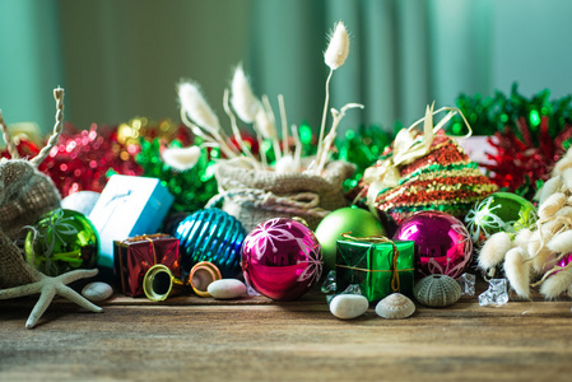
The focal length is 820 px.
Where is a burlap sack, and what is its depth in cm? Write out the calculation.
Pixel: (279, 192)
Endpoints: (209, 201), (342, 192)
Apparent span = sqrt((342 - 209)^2 + (201 - 192)^2) = 133 px
Physical span: about 10.3 cm
Distance from the camera = focal length * physical span / apparent span = 820 * 10.3 / 133 = 63.5 cm
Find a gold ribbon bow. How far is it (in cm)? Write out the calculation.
Pixel: (407, 152)
Endpoints: (358, 196), (455, 107)
Apparent span = sqrt((455 - 358)^2 + (196 - 107)^2) = 132 px
Physical span: about 10.0 cm
Distance from the camera = focal length * physical span / apparent span = 820 * 10.0 / 132 = 62.1 cm
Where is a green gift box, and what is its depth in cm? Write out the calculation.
Pixel: (375, 266)
Endpoints: (336, 262), (413, 270)
Apparent span = sqrt((413 - 336)^2 + (270 - 262)^2) = 77 px
Physical span: about 5.1 cm
Distance from the camera = focal length * physical span / apparent span = 820 * 5.1 / 77 = 54.3 cm
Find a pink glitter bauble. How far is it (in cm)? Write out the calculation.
Pixel: (282, 259)
Endpoints: (259, 224), (305, 292)
Apparent span = sqrt((305 - 259)^2 + (292 - 224)^2) = 82 px
Physical span: about 5.5 cm
Distance from the camera = focal length * physical span / apparent span = 820 * 5.5 / 82 = 55.0 cm
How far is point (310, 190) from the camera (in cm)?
63.7
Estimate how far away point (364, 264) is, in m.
0.54
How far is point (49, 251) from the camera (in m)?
0.58
